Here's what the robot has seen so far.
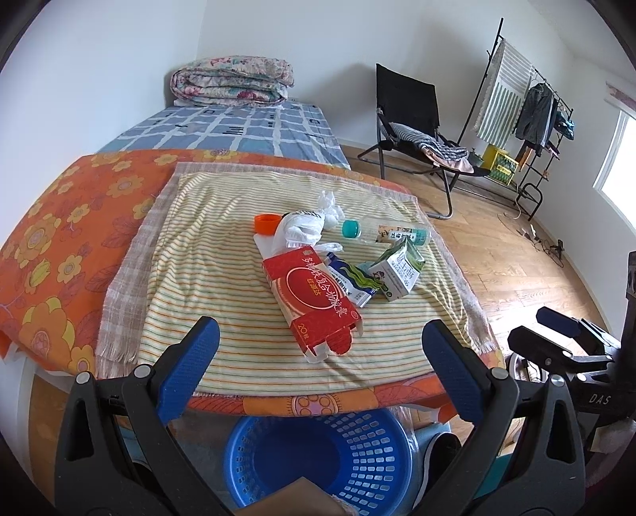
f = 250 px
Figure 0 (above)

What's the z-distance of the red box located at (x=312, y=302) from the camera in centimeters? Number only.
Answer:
29.3
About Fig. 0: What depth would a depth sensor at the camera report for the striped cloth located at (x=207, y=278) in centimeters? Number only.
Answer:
31.9
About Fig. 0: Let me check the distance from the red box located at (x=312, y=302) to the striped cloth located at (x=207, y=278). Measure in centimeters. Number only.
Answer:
15.3
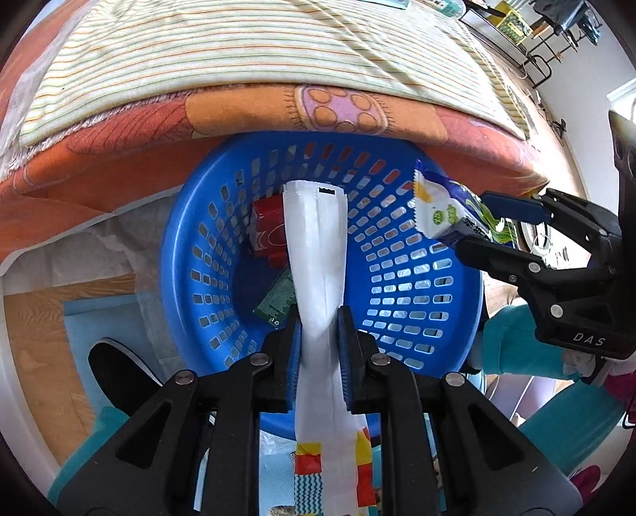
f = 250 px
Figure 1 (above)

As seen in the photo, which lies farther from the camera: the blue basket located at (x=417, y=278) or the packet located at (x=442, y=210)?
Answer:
blue basket
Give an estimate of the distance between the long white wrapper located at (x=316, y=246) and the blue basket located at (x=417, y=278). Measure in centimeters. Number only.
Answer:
18.5
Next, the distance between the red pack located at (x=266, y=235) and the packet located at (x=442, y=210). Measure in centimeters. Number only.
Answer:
22.2
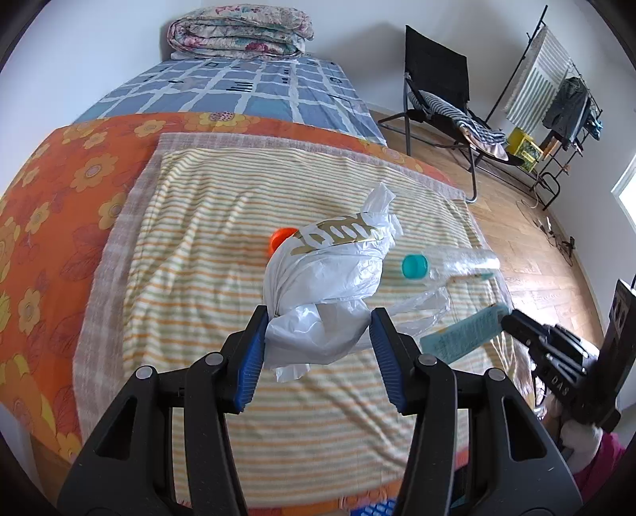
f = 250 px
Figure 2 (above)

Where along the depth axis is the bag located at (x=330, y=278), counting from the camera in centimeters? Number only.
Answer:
11.4
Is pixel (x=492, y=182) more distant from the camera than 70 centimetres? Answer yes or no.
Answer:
Yes
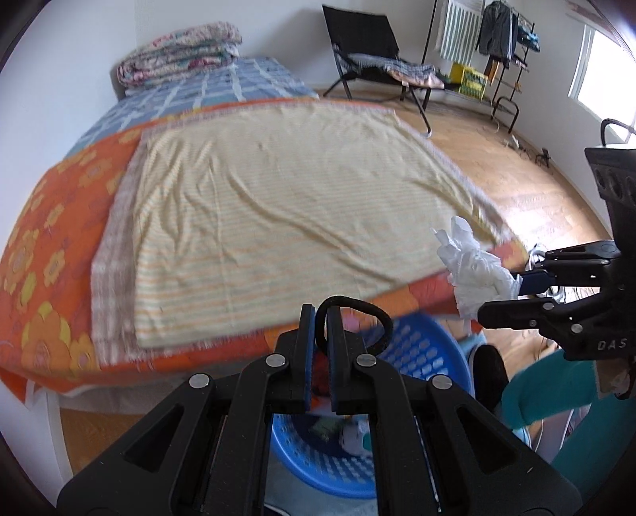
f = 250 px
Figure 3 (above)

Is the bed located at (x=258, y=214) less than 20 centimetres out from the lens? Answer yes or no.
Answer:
No
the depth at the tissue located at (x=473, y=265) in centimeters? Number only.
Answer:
13.8
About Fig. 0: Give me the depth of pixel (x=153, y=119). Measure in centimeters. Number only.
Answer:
89.3
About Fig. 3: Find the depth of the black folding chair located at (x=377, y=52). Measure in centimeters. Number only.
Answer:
123.3
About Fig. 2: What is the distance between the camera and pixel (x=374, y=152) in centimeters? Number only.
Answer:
51.9
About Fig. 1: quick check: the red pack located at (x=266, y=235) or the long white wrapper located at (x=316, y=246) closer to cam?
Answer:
long white wrapper
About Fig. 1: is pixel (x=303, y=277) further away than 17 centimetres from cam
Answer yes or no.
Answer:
No
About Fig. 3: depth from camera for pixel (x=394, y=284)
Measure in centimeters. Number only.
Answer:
25.4
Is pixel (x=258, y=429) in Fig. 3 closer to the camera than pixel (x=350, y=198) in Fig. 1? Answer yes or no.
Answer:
Yes
